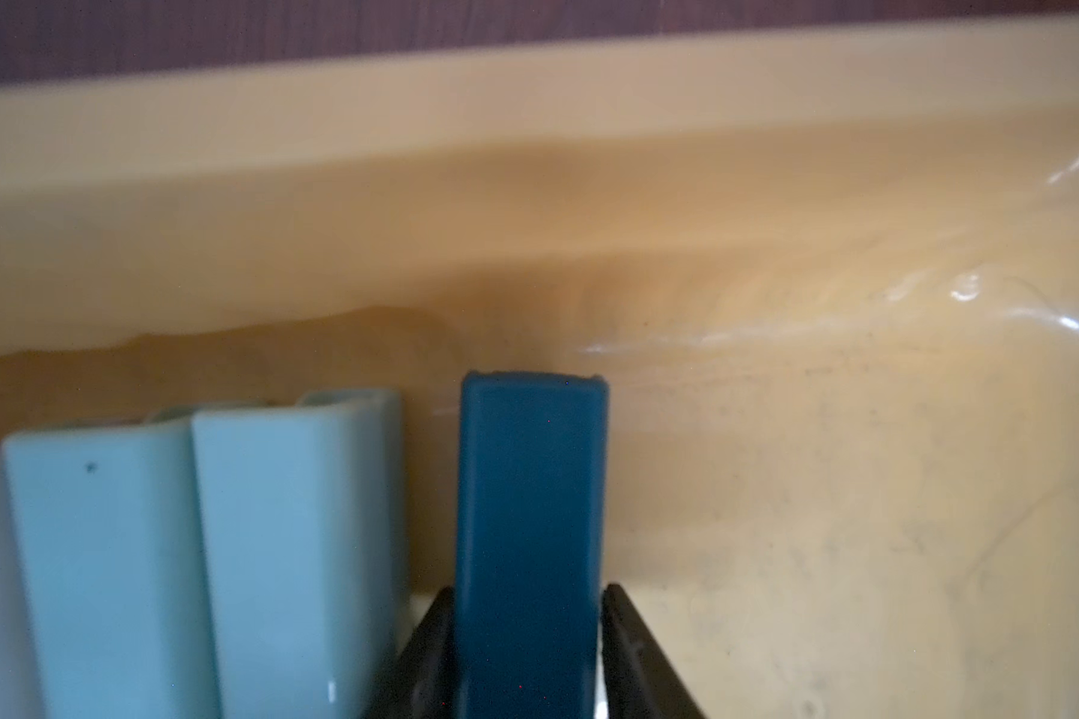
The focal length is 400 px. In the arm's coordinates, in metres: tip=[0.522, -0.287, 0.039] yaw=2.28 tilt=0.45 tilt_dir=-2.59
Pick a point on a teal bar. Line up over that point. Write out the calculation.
Teal bar: at (530, 486)
Spot straight below the gripper: (537, 590)
Error right in the image ≈ -0.002 m
Error up in the image ≈ 0.028 m
Image right, in the arm's axes = (cos(yaw), sin(yaw)) = (cos(2.28), sin(2.28)) = (-0.651, 0.759)
Image up, in the arm's axes = (-sin(yaw), cos(yaw)) = (-0.759, -0.651)
Move = error right × image right + error up × image up = -0.002 × (-0.651, 0.759) + 0.028 × (-0.759, -0.651) = (-0.020, -0.020) m
Goal = tip + move = (0.522, -0.287) + (-0.020, -0.020) = (0.502, -0.307) m
Distance to move = √((-0.020)² + (-0.020)²) = 0.028 m
Lined up before the move (within 0.02 m)? 0.028 ≥ 0.02, so no
